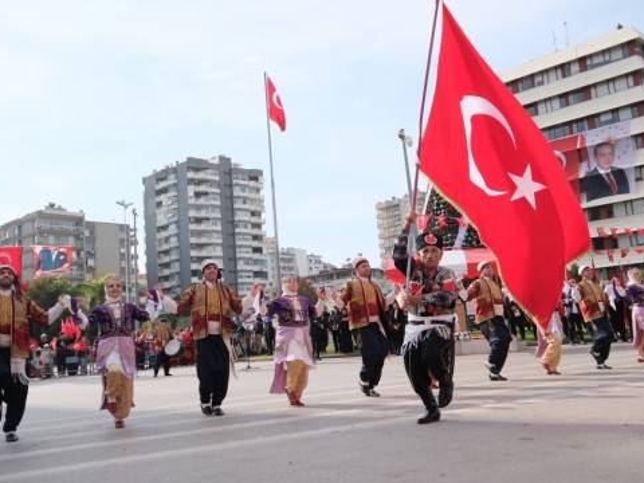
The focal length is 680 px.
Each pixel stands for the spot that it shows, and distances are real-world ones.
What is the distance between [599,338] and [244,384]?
749 centimetres

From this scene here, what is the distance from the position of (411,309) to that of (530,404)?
6.64 ft

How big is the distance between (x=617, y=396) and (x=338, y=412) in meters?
3.30

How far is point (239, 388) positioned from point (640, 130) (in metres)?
55.0

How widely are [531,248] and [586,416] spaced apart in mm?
2558

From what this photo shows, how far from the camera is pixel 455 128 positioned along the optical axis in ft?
28.9

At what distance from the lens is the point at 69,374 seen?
1119 inches

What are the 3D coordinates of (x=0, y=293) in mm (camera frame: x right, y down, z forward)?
(-4147, 667, 8843)

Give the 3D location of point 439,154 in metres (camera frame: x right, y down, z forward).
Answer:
(1.51, -1.11, 8.66)

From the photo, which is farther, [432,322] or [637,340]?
[637,340]

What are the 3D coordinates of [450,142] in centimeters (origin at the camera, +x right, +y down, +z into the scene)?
(166, -127, 872)

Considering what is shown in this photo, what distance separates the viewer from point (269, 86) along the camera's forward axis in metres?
30.7

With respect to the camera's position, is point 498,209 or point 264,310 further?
point 264,310

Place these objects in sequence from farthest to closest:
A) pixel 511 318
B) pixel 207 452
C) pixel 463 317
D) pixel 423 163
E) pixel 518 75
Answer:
pixel 518 75 > pixel 511 318 > pixel 463 317 > pixel 423 163 > pixel 207 452

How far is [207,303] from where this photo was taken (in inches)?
381

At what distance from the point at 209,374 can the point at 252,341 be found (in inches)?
909

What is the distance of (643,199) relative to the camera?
59.1 m

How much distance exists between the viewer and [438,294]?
22.5 ft

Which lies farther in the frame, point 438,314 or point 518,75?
point 518,75

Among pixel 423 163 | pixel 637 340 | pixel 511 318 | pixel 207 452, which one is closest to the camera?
pixel 207 452

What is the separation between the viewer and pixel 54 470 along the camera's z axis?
571 centimetres

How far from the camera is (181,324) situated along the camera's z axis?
72468 mm

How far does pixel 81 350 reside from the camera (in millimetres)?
27358
